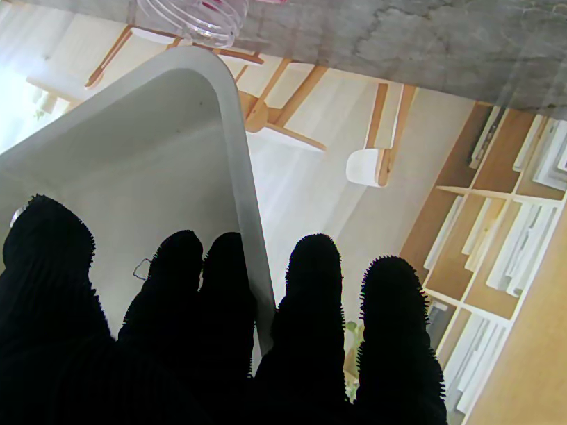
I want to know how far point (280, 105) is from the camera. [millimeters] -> 533 mm
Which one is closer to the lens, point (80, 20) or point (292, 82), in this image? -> point (292, 82)
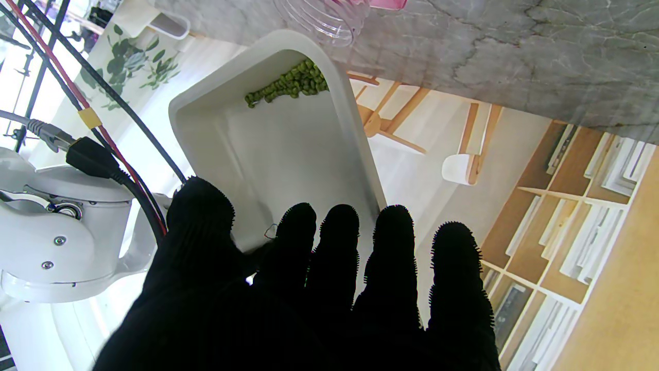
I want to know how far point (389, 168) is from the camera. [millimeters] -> 456 mm
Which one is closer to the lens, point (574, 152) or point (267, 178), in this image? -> point (267, 178)
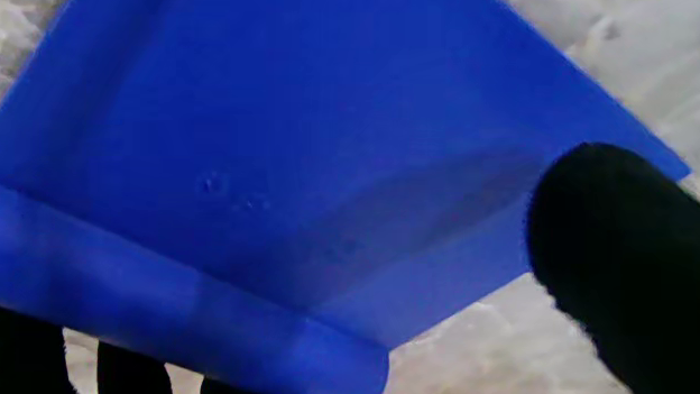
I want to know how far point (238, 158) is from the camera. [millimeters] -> 106 mm
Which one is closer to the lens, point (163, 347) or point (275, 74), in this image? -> point (275, 74)
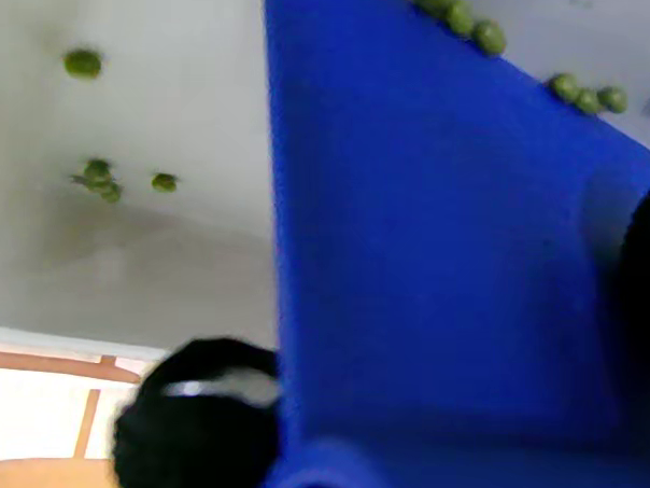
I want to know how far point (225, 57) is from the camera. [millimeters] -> 118 mm
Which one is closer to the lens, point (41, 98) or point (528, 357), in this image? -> point (528, 357)
